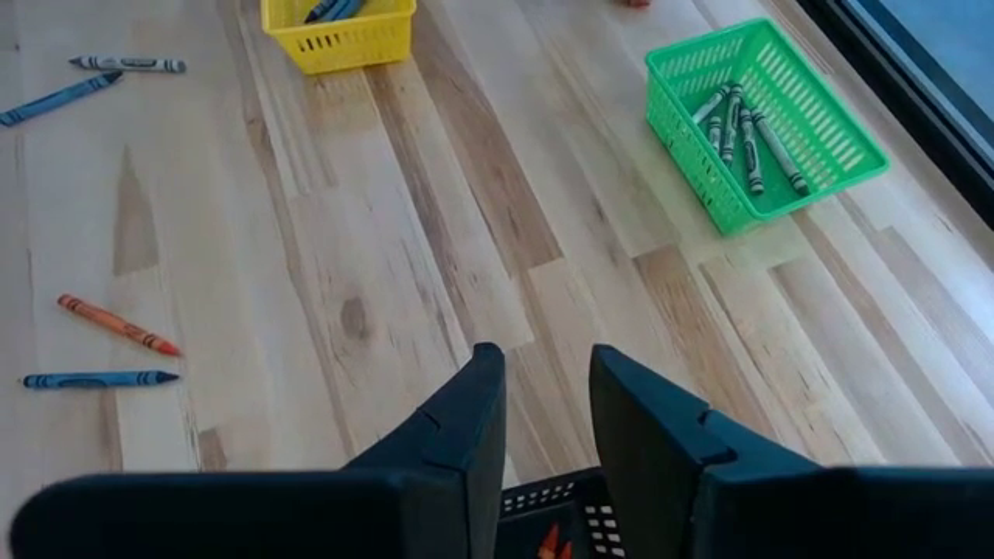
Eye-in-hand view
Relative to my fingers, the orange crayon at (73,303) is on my left.
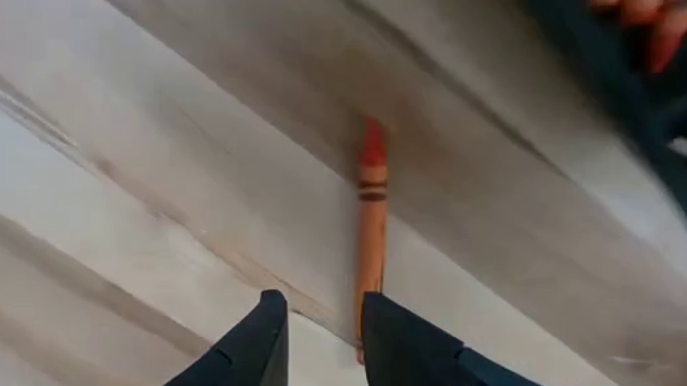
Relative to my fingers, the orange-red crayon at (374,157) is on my right.
